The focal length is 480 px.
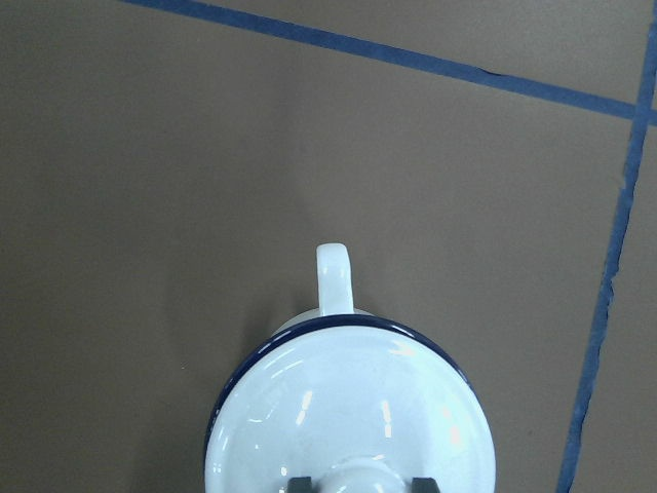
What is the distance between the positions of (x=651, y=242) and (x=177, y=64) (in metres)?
0.303

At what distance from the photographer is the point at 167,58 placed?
279mm

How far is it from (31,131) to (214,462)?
0.725ft

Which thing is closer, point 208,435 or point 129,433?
point 208,435

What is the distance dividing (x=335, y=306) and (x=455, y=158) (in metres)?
0.134

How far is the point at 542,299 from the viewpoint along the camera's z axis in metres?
0.284

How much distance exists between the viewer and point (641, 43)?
28.8cm

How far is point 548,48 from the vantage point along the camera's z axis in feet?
0.938

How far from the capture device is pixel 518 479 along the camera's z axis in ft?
0.929

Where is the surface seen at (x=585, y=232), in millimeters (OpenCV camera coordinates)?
(154, -10, 286)

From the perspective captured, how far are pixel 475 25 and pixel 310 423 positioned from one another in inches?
9.71

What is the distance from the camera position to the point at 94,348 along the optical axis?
27.5 centimetres

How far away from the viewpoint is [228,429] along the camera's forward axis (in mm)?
172

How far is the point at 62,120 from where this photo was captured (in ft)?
0.907

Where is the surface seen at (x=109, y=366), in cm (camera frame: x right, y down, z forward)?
(-12.7, 6.8, 27.5)

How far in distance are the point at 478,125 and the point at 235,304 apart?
0.179 metres

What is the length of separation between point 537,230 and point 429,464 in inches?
6.75

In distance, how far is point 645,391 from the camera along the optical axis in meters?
0.286

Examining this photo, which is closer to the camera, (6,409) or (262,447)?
(262,447)

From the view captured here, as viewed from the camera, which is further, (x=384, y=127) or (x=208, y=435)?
(x=384, y=127)

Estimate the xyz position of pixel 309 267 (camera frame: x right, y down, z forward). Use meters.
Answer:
(-0.011, 0.011, 0.280)
